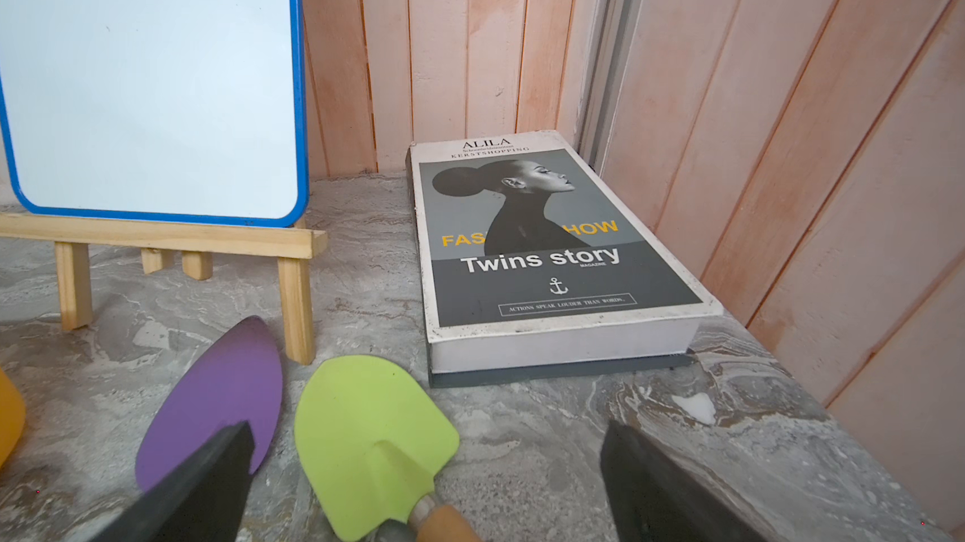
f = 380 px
How far past the fingertips, in the pointing direction, is the lime-green shovel @ column 373, row 441? Tell me briefly.
Around 2.9 in to go.
Compared with the jaws, is the lime-green shovel @ column 373, row 441 on the left or the right? Tell me briefly.
left
How much further along its pointing direction must the tool tip go to reach the level of the purple shovel @ column 215, row 393? Tell me briefly.
3.9 in along the approach axis.
